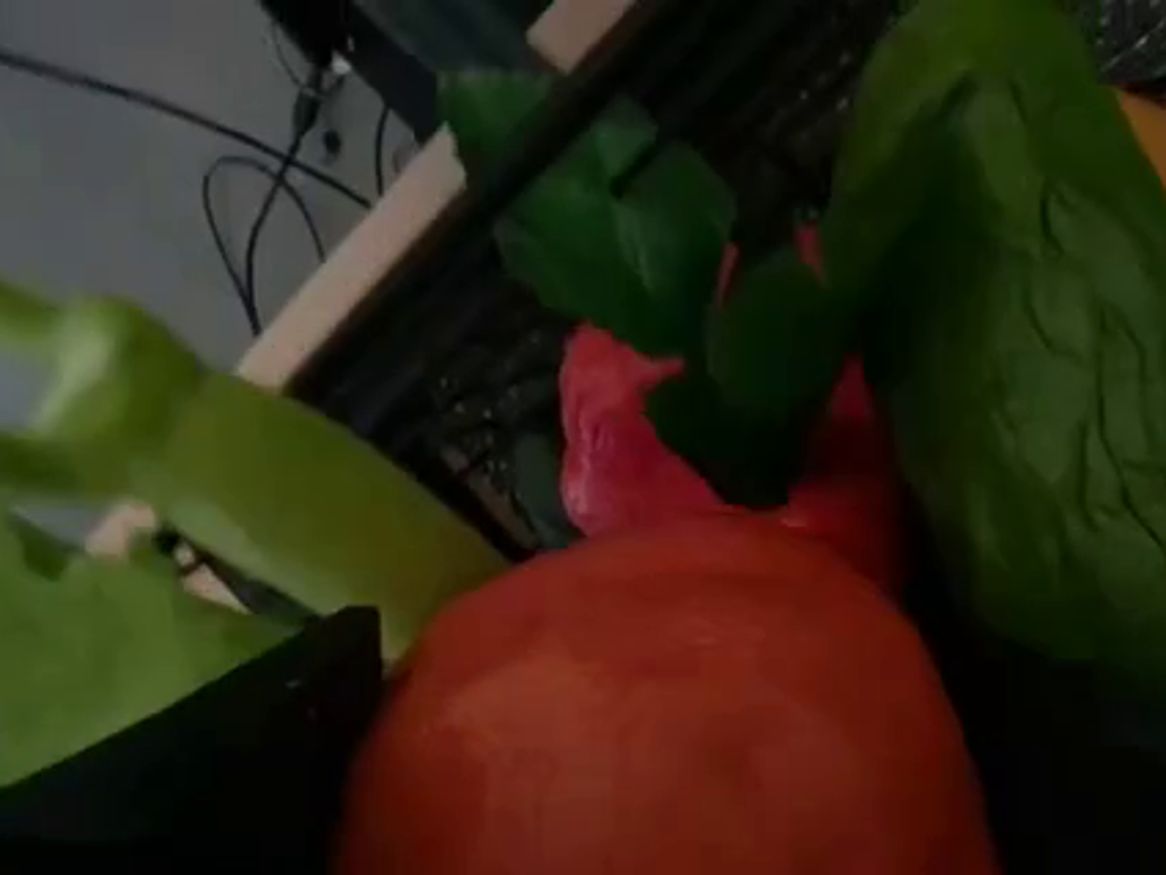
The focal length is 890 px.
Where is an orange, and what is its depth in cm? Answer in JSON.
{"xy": [668, 805], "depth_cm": 7.0}
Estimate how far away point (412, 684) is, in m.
0.09
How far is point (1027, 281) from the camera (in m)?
0.09
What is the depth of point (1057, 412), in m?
0.09
